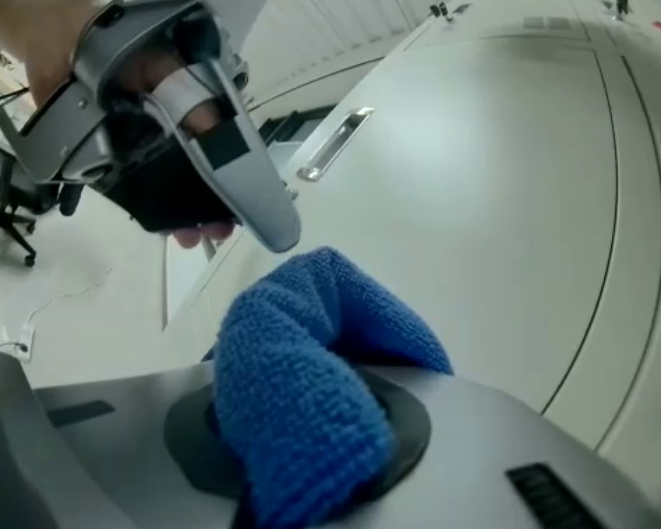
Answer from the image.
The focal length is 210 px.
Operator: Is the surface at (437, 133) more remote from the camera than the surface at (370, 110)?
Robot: no
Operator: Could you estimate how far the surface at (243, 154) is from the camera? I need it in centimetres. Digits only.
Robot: 7
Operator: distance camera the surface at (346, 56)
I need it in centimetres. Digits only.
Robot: 157
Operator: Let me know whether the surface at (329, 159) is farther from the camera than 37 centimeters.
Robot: no
